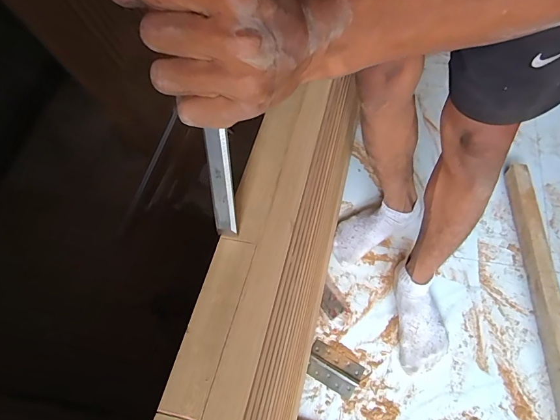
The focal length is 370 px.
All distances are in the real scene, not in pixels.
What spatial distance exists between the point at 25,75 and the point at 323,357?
1.155m

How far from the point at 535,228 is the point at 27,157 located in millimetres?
1456

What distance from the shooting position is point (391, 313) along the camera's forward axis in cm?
86.6

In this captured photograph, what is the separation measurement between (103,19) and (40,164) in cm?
48.3

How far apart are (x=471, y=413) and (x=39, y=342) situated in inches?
43.71

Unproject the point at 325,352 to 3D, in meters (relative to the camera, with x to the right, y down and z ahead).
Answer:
(0.105, 0.325, 0.826)

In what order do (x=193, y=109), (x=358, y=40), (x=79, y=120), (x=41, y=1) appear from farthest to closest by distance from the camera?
(x=79, y=120)
(x=41, y=1)
(x=358, y=40)
(x=193, y=109)

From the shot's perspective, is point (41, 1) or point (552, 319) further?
point (41, 1)

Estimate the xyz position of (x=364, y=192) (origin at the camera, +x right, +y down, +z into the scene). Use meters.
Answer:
(0.250, -0.049, 1.079)

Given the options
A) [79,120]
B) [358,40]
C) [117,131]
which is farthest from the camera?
[79,120]

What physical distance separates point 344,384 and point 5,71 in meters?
1.209

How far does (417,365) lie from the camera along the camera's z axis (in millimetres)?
777

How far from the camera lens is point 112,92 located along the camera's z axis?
1.126 m

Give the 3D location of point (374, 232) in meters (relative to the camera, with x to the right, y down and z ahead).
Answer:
(0.242, 0.058, 0.925)

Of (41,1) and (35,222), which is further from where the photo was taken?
(35,222)

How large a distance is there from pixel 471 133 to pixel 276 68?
37.3cm

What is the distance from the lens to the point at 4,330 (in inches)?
42.17

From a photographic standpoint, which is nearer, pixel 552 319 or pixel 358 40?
pixel 358 40

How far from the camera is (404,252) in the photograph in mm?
948

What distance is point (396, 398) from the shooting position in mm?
765

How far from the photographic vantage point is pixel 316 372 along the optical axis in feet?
2.652

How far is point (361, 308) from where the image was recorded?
880 mm

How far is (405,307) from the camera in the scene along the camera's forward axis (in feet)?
2.637
